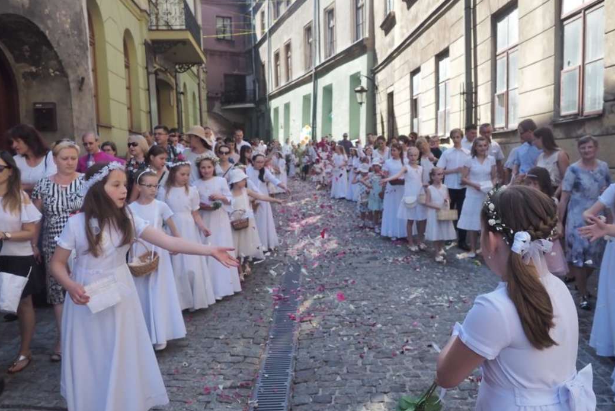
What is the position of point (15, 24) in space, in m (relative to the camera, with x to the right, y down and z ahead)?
(-4.19, -2.60, 8.06)

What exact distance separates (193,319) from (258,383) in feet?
6.00

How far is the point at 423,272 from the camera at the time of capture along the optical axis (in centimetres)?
751

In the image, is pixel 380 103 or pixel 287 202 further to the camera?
pixel 380 103

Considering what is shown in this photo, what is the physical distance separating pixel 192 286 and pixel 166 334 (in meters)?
1.16

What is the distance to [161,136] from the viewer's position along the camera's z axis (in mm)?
7951

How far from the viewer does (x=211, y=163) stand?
686 cm

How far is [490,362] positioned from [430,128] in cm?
1439

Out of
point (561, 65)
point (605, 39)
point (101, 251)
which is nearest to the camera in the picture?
point (101, 251)

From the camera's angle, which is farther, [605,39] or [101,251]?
[605,39]

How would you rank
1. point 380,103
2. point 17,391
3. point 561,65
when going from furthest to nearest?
point 380,103
point 561,65
point 17,391

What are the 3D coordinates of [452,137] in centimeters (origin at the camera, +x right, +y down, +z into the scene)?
(246, -115, 923)

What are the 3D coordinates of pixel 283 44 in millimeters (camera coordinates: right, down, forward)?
(-1513, -10241, 35075)

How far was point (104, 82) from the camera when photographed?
1132 centimetres

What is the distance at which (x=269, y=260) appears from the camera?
28.7ft

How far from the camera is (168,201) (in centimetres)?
606

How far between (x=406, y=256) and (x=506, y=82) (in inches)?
192

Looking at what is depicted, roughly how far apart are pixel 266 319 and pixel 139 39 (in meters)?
11.0

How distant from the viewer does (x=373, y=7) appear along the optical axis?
22.0m

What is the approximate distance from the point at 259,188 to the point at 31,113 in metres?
3.81

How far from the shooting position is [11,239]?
435 cm

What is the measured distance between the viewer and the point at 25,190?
562 centimetres

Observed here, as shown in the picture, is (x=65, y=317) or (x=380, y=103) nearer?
(x=65, y=317)
